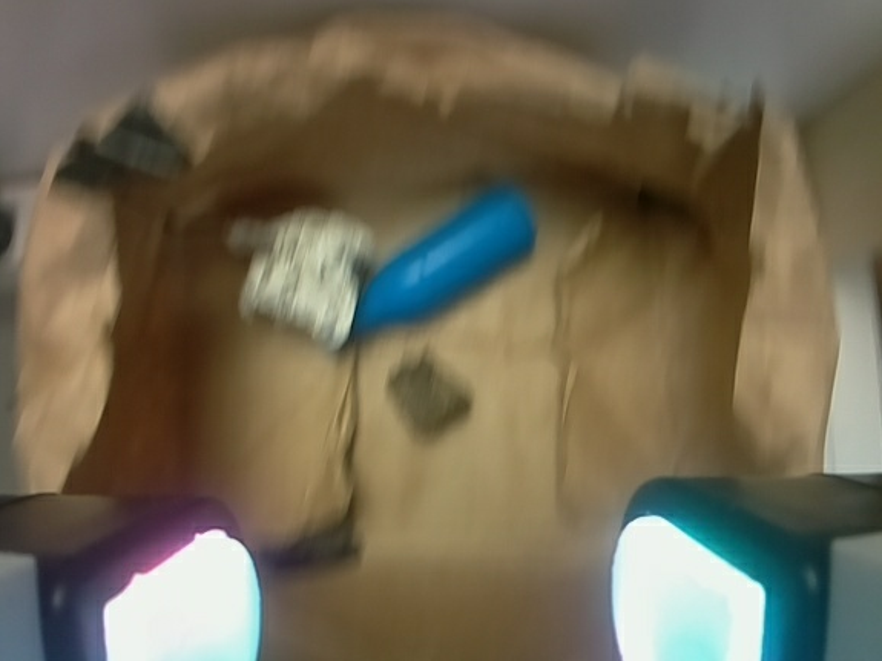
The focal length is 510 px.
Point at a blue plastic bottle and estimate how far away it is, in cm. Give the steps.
Pixel: (490, 235)
Edge pixels: (422, 240), (459, 298)
Size in pixels = √((459 - 422)² + (298 - 240)²) = 69 px
Real size ≈ 3.2 cm
Depth = focal length · real size / size in pixels = 510 · 3.2 / 69 = 23.7 cm
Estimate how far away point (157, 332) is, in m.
0.25
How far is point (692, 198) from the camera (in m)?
0.19
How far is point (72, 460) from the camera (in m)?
0.14
